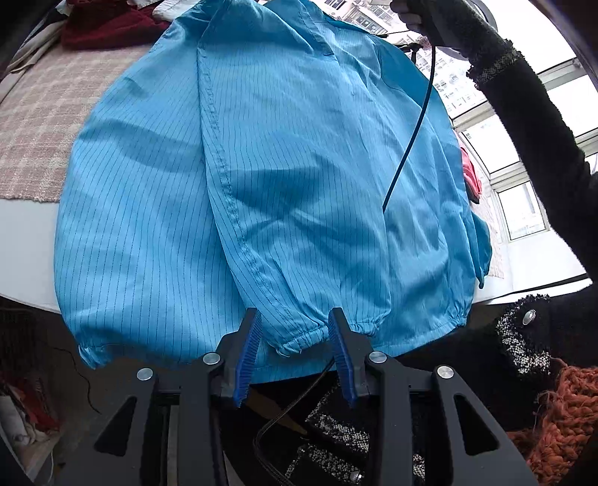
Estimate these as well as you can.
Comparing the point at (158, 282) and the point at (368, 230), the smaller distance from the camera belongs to the point at (158, 282).
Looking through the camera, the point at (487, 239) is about 37.9 cm away.
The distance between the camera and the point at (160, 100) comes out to 16.0 cm.
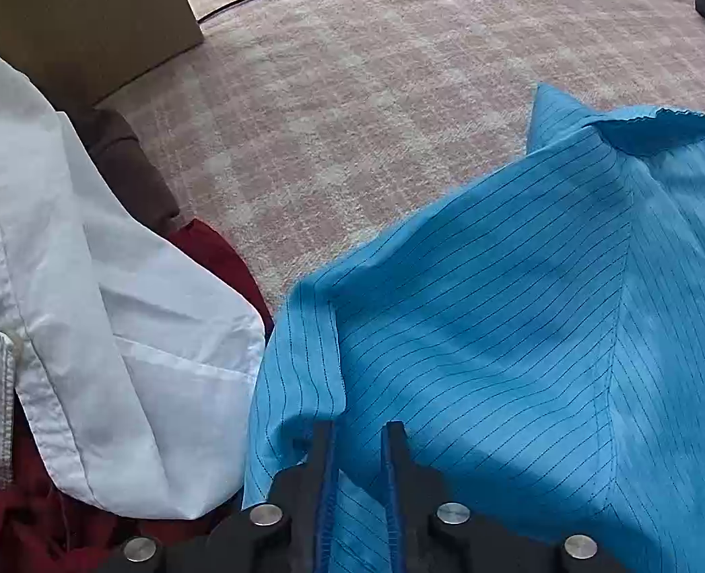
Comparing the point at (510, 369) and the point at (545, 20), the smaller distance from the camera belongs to the point at (510, 369).
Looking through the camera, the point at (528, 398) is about 13.2 cm away.
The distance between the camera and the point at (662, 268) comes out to 15.1 cm.
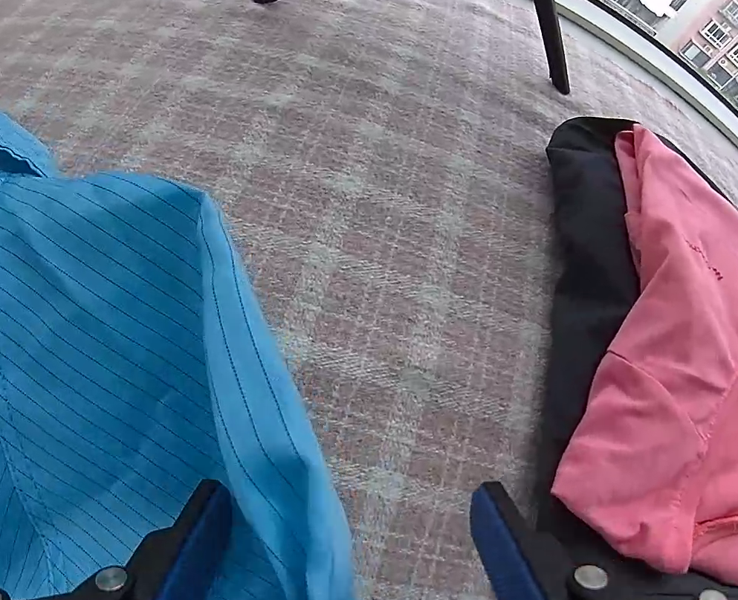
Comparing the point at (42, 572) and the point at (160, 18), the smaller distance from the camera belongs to the point at (42, 572).
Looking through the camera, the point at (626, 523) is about 13.1 cm away.
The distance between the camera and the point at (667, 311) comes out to 15.5 cm.
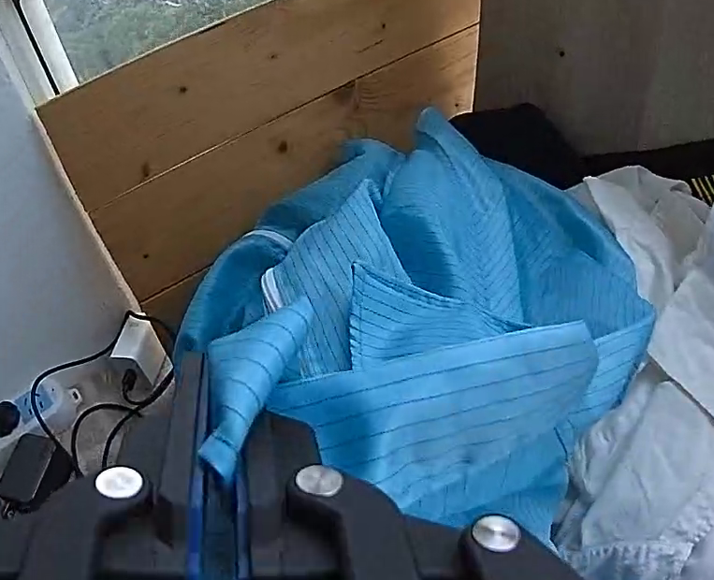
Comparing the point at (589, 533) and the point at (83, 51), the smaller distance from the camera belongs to the point at (589, 533).
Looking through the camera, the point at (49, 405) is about 45.6 cm away.
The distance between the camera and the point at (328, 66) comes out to 45.6 cm.
